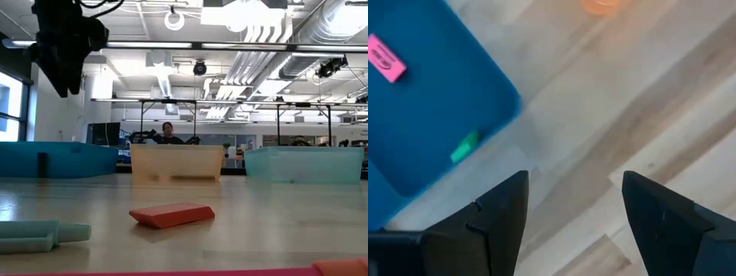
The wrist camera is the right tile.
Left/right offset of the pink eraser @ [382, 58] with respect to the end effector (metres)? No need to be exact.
left by 0.18
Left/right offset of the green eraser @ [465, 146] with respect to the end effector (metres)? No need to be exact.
left by 0.09
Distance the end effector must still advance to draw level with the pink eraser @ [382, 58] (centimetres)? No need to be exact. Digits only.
15
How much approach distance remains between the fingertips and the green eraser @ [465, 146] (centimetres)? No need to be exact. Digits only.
10
